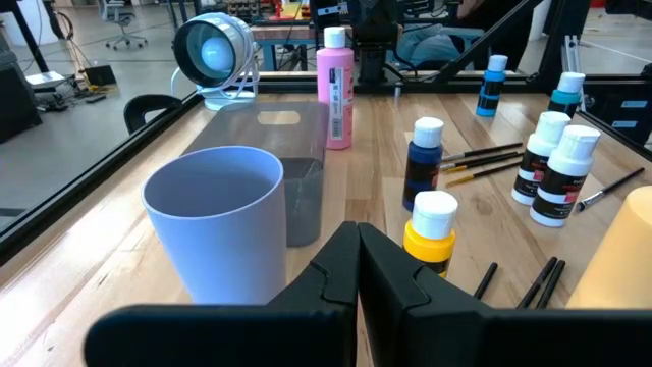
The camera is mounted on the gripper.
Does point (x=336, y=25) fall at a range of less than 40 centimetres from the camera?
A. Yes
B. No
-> B
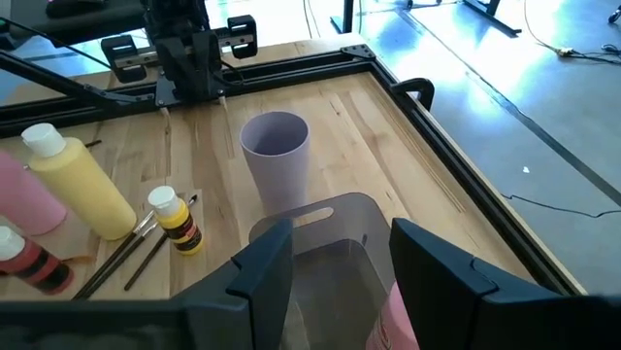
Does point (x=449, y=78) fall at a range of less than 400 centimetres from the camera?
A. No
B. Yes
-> B
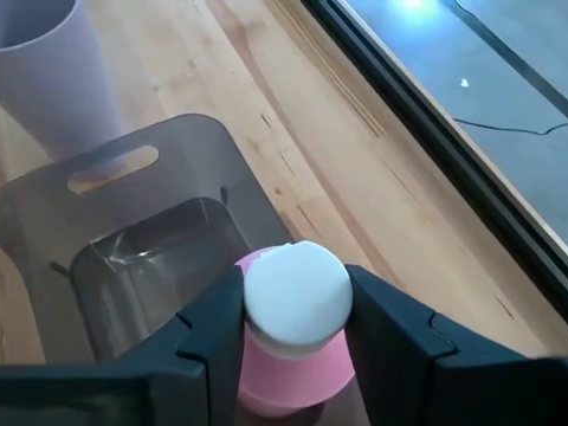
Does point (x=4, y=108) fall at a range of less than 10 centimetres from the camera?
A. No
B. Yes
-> A
